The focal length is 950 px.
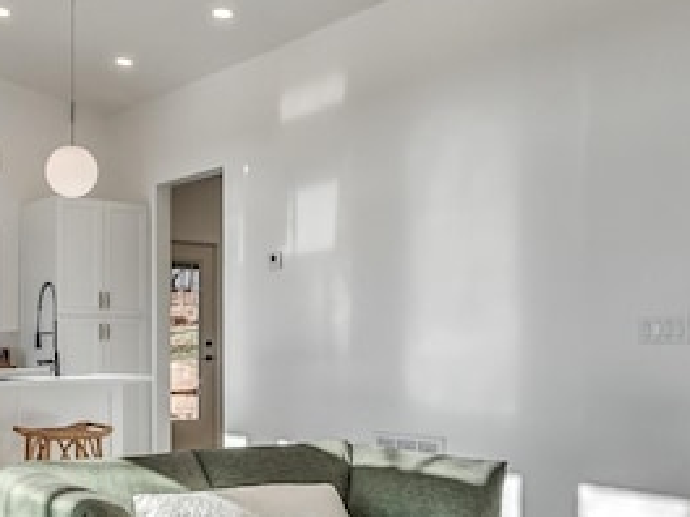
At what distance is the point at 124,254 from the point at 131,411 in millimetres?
1347

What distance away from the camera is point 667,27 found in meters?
4.88

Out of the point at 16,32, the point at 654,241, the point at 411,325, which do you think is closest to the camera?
the point at 654,241

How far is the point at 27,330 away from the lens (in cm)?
784

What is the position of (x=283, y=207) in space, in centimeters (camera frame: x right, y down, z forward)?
(-44, -34, 674)

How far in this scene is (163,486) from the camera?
313 cm

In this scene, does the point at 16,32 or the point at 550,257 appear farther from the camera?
the point at 16,32

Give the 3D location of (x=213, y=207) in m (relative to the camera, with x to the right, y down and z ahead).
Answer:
(-1.36, -0.51, 9.76)

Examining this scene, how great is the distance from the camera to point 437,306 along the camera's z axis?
5.67 meters

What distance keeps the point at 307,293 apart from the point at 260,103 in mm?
1503

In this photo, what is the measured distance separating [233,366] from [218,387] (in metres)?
2.87

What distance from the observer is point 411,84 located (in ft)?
19.6

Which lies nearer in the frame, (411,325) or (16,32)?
(411,325)

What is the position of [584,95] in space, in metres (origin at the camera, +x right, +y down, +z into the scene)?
(1.14, -0.78, 5.15)

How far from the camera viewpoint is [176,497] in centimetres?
302

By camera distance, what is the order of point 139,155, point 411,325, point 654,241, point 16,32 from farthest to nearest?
point 139,155 → point 16,32 → point 411,325 → point 654,241

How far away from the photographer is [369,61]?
6.23 metres

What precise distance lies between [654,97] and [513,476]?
78.1 inches

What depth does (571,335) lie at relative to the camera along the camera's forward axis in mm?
5060

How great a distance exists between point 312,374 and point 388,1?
2.37 metres

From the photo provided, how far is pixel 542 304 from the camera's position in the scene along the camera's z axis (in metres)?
5.19

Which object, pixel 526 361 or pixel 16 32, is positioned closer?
pixel 526 361

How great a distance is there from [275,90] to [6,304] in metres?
3.02
